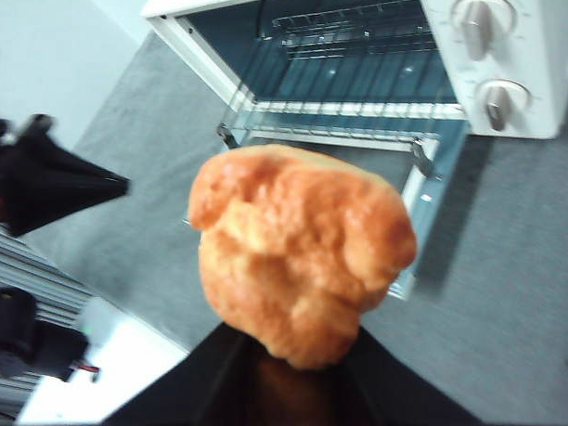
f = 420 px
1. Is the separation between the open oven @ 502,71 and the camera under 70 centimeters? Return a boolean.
true
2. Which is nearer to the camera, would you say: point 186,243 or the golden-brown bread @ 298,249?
The closer one is the golden-brown bread @ 298,249.
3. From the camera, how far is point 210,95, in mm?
The camera is 684 millimeters from point 210,95.
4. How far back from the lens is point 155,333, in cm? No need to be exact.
I'd say 51 centimeters.
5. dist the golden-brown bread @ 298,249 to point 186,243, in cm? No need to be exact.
It comes to 49 centimeters.
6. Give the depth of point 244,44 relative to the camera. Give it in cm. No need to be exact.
Approximately 50 centimeters.
